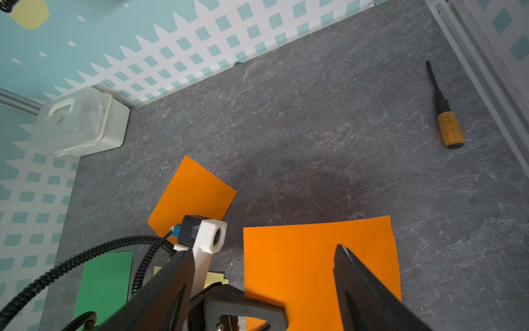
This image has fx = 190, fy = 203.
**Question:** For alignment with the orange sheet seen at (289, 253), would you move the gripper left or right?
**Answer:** right

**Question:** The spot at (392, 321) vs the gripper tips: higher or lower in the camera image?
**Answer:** lower

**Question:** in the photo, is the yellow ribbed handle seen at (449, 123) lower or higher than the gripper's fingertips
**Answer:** higher

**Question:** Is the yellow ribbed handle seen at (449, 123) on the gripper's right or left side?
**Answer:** right

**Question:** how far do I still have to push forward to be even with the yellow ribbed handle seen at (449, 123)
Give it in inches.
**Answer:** approx. 8.8 inches

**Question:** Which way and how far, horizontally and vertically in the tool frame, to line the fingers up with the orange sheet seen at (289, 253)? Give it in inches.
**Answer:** right: 1.2 inches, then down: 3.3 inches

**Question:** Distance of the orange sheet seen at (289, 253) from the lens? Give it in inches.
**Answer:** approx. 7.8 inches

